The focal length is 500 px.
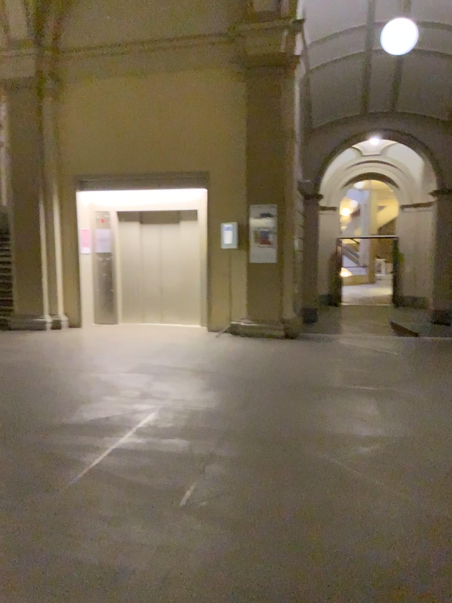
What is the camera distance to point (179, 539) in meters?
2.38

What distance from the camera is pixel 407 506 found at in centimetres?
269

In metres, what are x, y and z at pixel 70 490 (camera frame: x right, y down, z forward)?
(-0.88, 1.11, 2.86)

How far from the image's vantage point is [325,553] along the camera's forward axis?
2.28m

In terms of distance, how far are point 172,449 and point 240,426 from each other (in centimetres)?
67

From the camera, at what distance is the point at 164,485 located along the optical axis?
2.92 meters

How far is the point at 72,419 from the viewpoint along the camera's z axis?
13.2 ft

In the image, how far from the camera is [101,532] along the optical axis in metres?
2.44

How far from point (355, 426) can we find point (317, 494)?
3.88 ft

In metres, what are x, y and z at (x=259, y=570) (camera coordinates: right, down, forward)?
(0.15, 1.19, 2.17)

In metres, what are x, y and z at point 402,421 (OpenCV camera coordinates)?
(1.41, 1.01, 3.99)

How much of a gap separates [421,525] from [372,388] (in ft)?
7.97

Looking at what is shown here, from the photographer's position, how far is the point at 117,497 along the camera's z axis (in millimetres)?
2779

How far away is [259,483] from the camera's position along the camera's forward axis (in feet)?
9.69

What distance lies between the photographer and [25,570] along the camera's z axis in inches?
85.6
